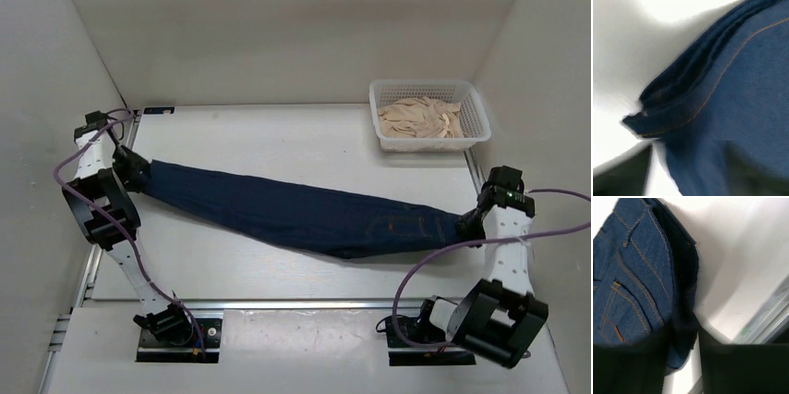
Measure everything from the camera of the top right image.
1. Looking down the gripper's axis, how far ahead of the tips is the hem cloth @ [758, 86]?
approx. 6.1 centimetres
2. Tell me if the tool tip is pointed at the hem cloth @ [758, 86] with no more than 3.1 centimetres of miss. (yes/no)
no
